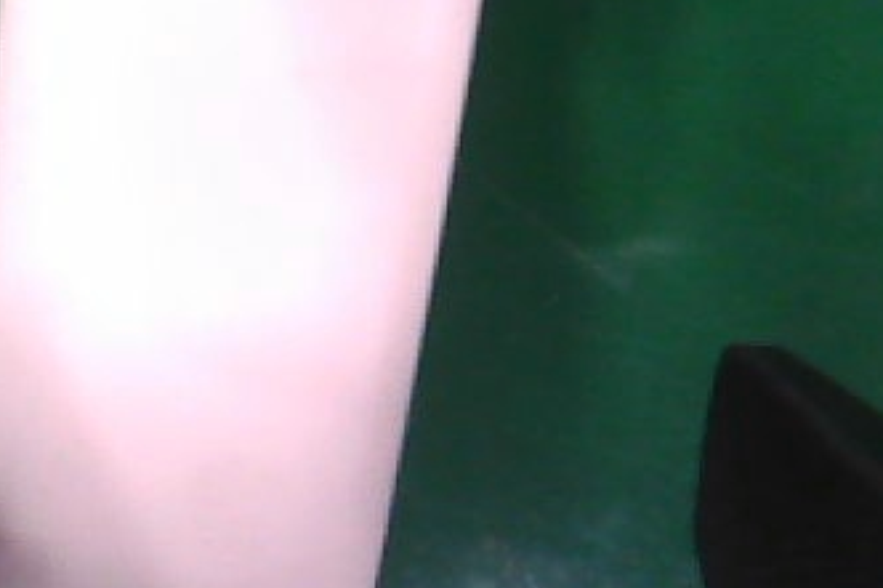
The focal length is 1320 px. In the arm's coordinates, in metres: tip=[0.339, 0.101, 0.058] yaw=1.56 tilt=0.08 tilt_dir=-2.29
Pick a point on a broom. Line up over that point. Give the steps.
Broom: pixel (216, 272)
Going straight down, the gripper lands at: (281, 452)
Error right in the picture ≈ -0.005 m
Error up in the picture ≈ 0.022 m
Picture right, in the arm's axes = (cos(yaw), sin(yaw)) = (cos(1.56), sin(1.56)) = (0.011, 1.000)
Picture up, in the arm's axes = (-sin(yaw), cos(yaw)) = (-1.000, 0.011)
Move = error right × picture right + error up × picture up = -0.005 × (0.011, 1.000) + 0.022 × (-1.000, 0.011) = (-0.022, -0.005) m
Target = tip + move = (0.339, 0.101) + (-0.022, -0.005) = (0.317, 0.096) m
Distance to move = √((-0.022)² + (-0.005)²) = 0.023 m
Lined up before the move (within 0.02 m)? 0.023 ≥ 0.02, so no
